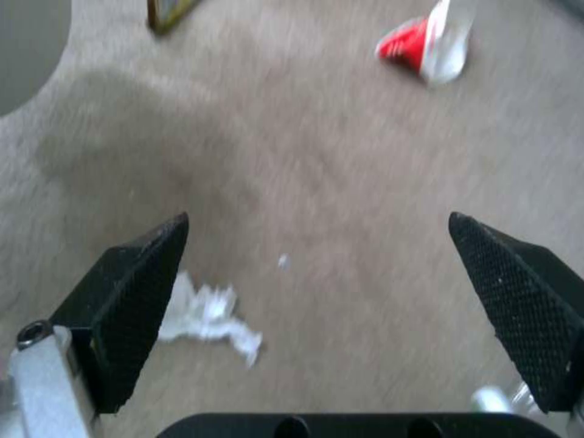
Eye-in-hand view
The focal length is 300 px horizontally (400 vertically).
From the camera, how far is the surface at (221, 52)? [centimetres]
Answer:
Estimated at 45.5 centimetres.
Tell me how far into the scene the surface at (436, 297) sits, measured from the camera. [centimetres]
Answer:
It's about 30.4 centimetres away.
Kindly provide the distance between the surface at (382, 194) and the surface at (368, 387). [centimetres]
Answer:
Roughly 16.0 centimetres.
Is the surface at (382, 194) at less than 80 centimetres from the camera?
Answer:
Yes
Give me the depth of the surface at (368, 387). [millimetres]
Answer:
Looks like 278 millimetres.
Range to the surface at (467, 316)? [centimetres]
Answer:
Close to 29.8 centimetres.
